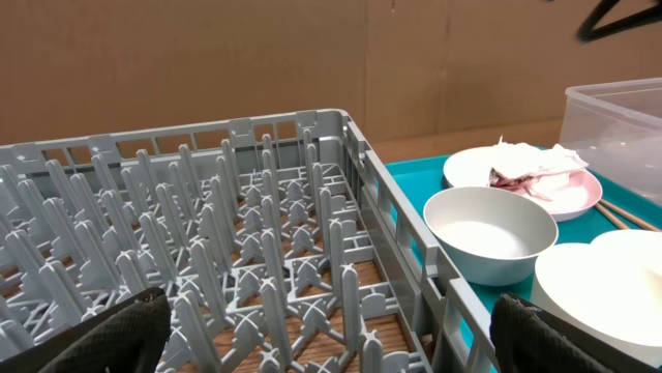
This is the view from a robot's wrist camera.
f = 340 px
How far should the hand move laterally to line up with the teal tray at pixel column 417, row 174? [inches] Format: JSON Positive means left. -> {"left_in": -5.0}
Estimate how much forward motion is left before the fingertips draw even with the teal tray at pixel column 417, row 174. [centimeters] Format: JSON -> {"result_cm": 39.5}
